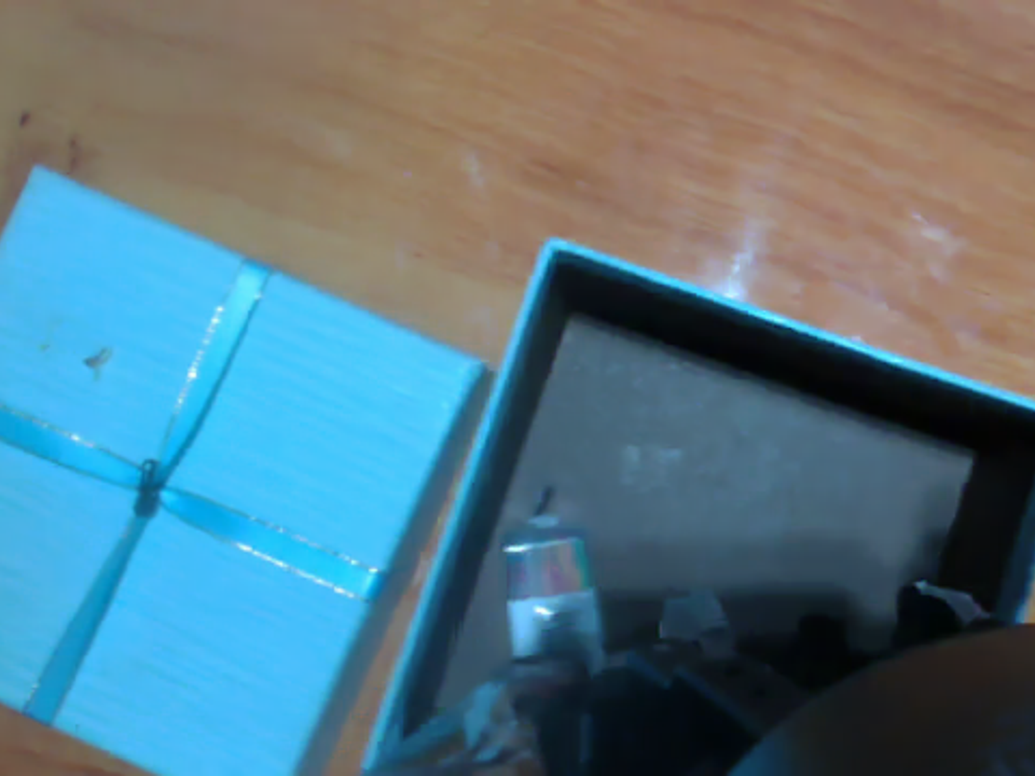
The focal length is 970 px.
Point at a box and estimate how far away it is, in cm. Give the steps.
Position in the image: (203, 427)
Edge pixels: (60, 728), (263, 268)
Apparent size = sqrt((263 - 60)^2 + (728 - 268)^2) = 503 px
True size: about 13.8 cm
Distance = focal length * true size / apparent size = 970 * 13.8 / 503 = 26.6 cm
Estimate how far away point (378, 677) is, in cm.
30.1
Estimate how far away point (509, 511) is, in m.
0.302
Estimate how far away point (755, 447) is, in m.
0.302
